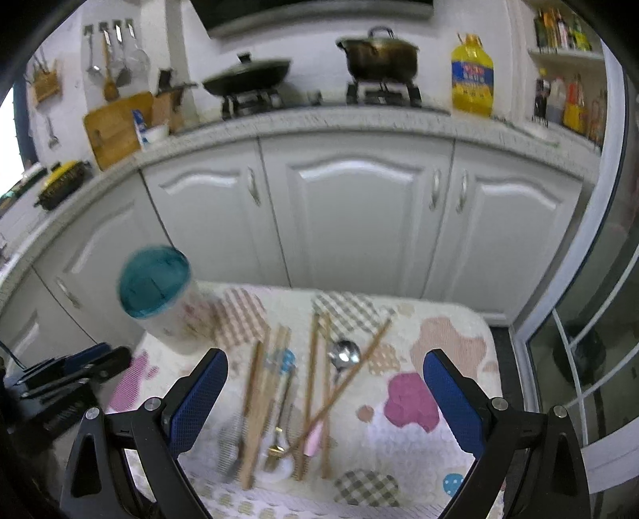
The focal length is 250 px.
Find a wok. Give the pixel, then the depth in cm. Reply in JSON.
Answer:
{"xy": [248, 78], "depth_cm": 53.2}

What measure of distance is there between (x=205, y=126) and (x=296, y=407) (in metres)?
0.70

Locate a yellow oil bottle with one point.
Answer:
(471,80)

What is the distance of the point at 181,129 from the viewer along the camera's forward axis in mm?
803

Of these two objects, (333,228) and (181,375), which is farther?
(333,228)

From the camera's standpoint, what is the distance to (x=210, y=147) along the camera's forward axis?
51.3 cm

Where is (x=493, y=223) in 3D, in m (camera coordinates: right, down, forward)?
(0.452, -0.158, 0.524)

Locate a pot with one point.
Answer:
(378, 52)

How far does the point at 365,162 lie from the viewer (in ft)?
1.64

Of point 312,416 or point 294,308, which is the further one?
point 294,308

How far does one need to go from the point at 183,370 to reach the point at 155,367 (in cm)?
6.3

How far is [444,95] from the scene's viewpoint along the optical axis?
2.240 ft

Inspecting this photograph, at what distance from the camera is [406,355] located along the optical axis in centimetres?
31.2

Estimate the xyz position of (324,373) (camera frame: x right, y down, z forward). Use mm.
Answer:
(3, 118, 307)

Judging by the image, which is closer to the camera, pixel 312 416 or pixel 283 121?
pixel 312 416

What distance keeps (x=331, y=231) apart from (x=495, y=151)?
1.561ft

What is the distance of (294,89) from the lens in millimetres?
805

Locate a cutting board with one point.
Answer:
(116, 128)

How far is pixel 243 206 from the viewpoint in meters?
0.64

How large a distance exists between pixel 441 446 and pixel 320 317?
0.830 ft

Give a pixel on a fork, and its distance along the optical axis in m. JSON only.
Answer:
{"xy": [276, 451], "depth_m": 0.232}

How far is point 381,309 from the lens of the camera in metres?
0.37

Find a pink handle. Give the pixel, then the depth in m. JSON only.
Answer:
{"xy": [314, 439], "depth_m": 0.245}
